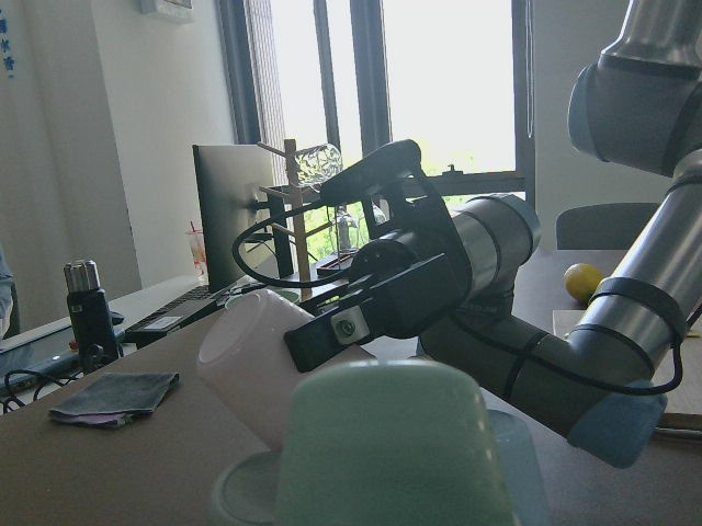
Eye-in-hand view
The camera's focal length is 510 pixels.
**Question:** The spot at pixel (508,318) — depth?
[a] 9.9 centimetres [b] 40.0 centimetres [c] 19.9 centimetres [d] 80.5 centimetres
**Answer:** [b]

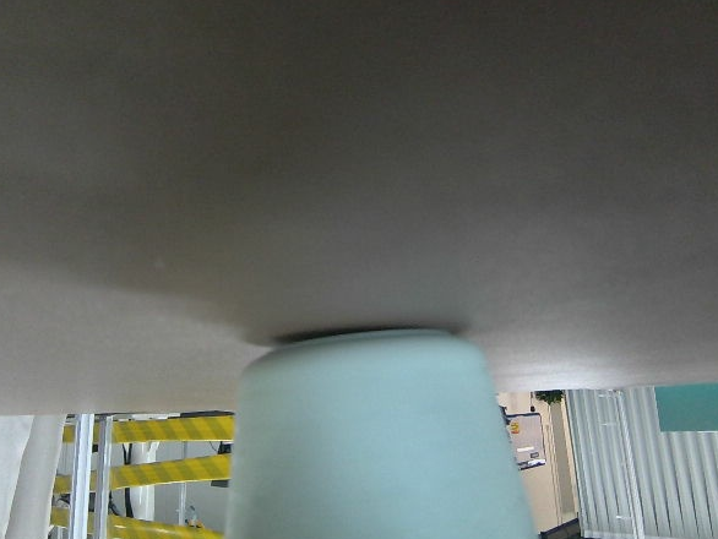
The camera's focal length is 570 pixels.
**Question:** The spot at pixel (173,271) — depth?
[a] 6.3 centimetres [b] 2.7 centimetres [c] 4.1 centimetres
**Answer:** [a]

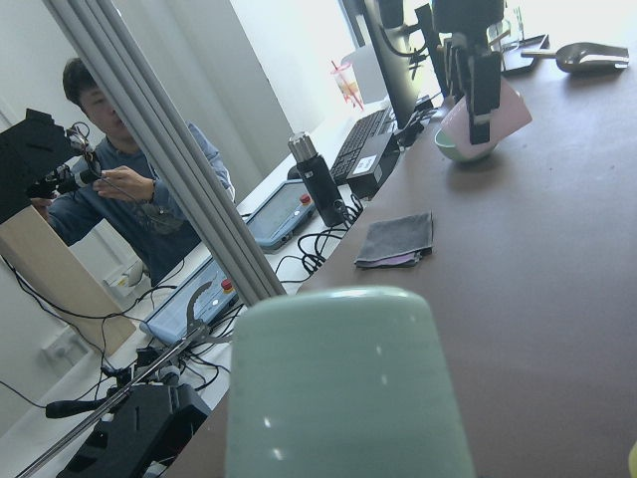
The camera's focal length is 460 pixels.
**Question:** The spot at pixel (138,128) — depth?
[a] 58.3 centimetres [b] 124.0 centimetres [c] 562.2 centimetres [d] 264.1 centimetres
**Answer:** [a]

